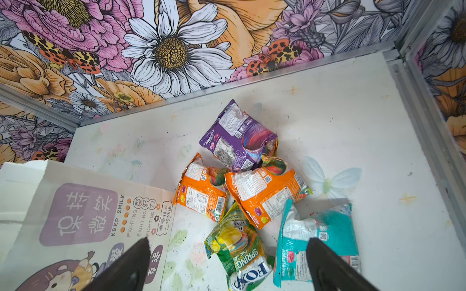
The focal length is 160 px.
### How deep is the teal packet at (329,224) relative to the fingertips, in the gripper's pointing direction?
12.8 centimetres

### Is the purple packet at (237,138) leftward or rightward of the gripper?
Right

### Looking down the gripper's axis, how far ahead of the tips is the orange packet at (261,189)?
18.4 centimetres

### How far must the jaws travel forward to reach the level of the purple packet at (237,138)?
26.8 centimetres

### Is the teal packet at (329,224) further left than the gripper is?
No

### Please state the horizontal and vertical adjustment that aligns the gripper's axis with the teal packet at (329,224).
16.9 centimetres right, 13.0 centimetres down

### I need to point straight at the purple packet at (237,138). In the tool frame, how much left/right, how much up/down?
2.3 centimetres right, 4.4 centimetres down

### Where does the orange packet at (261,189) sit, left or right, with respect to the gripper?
Right

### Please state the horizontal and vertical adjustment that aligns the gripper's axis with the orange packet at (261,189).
6.5 centimetres right, 10.6 centimetres down

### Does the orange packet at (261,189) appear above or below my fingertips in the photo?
Above

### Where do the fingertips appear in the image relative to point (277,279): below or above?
Above

